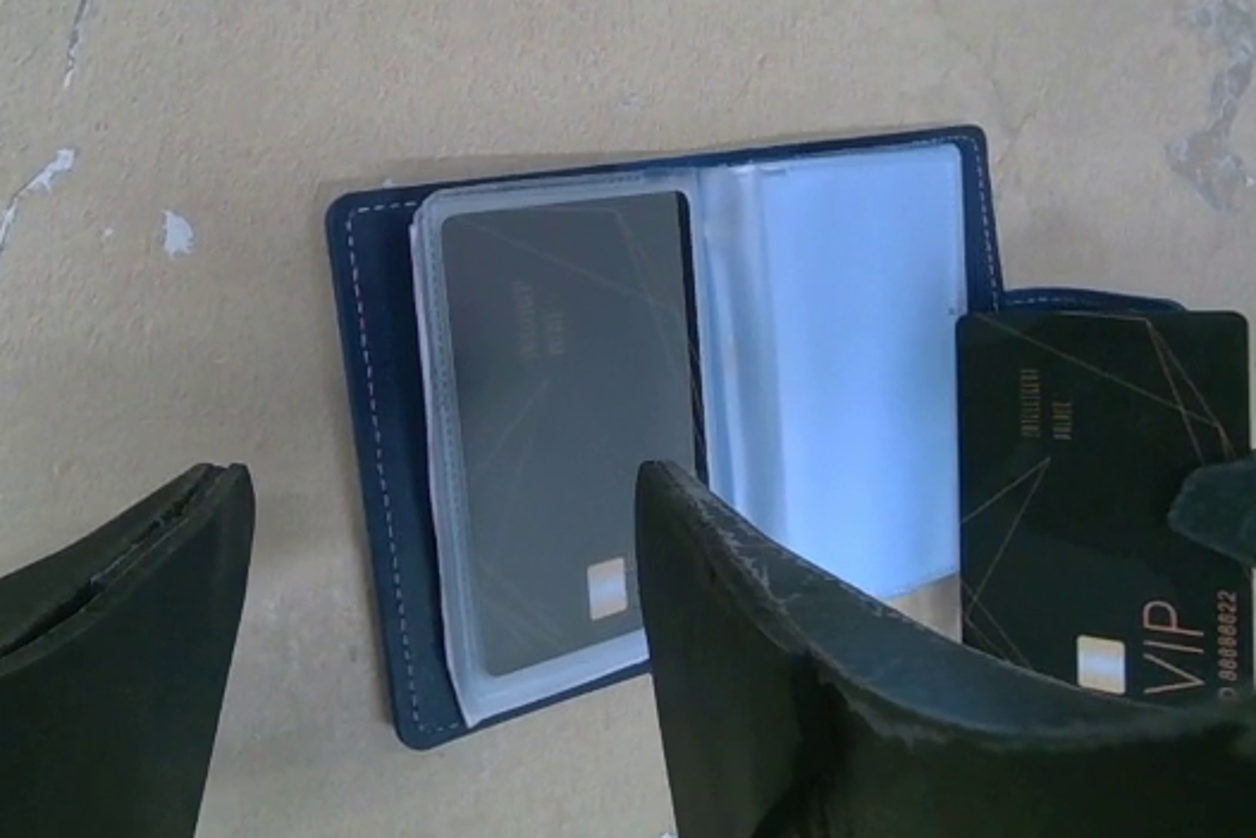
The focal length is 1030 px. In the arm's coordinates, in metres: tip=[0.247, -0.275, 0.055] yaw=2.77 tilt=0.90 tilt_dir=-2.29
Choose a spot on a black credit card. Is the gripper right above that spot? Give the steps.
Black credit card: at (564, 273)
Where the gripper would land: (367, 452)
Gap right in the image ≈ 0.036 m
Gap up in the image ≈ 0.032 m
Image right, in the arm's axes = (cos(yaw), sin(yaw)) = (cos(2.77), sin(2.77)) = (-0.932, 0.363)
Image up, in the arm's axes = (-sin(yaw), cos(yaw)) = (-0.363, -0.932)
Move = gap right * image right + gap up * image up = 0.036 * (-0.932, 0.363) + 0.032 * (-0.363, -0.932) = (-0.045, -0.017) m
New position = tip + move = (0.247, -0.275) + (-0.045, -0.017) = (0.202, -0.292) m
Distance to move = sqrt((-0.045)^2 + (-0.017)^2) = 0.048 m
Lined up (within 0.02 m)? 0.048 >= 0.02, so no
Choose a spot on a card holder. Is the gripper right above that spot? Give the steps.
Card holder: at (762, 266)
Where the gripper would land: (367, 452)
Gap right in the image ≈ 0.080 m
Gap up in the image ≈ 0.034 m
Image right, in the arm's axes = (cos(yaw), sin(yaw)) = (cos(2.77), sin(2.77)) = (-0.932, 0.363)
Image up, in the arm's axes = (-sin(yaw), cos(yaw)) = (-0.363, -0.932)
Move = gap right * image right + gap up * image up = 0.080 * (-0.932, 0.363) + 0.034 * (-0.363, -0.932) = (-0.087, -0.003) m
New position = tip + move = (0.247, -0.275) + (-0.087, -0.003) = (0.160, -0.278) m
Distance to move = sqrt((-0.087)^2 + (-0.003)^2) = 0.087 m
Lined up (within 0.02 m)? 0.087 >= 0.02, so no
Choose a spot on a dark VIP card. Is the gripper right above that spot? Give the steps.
Dark VIP card: at (1099, 397)
Where the gripper would land: (367, 452)
Gap right in the image ≈ 0.146 m
Gap up in the image ≈ 0.008 m
Image right, in the arm's axes = (cos(yaw), sin(yaw)) = (cos(2.77), sin(2.77)) = (-0.932, 0.363)
Image up, in the arm's axes = (-sin(yaw), cos(yaw)) = (-0.363, -0.932)
Move = gap right * image right + gap up * image up = 0.146 * (-0.932, 0.363) + 0.008 * (-0.363, -0.932) = (-0.139, 0.046) m
New position = tip + move = (0.247, -0.275) + (-0.139, 0.046) = (0.108, -0.229) m
Distance to move = sqrt((-0.139)^2 + 0.046^2) = 0.146 m
Lined up (within 0.02 m)? 0.146 >= 0.02, so no
